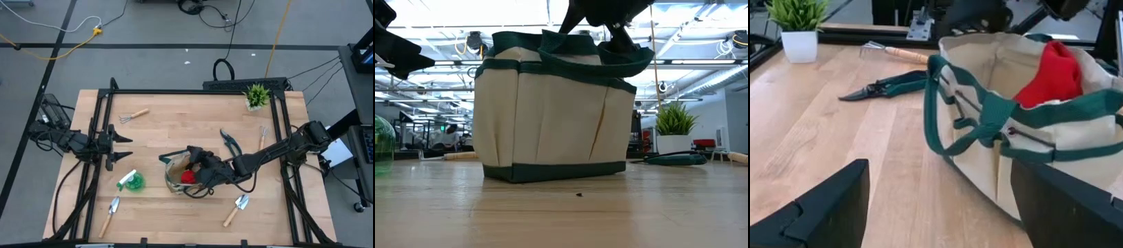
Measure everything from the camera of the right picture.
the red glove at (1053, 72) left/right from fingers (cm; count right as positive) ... 12.8
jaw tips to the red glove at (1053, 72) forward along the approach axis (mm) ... 211
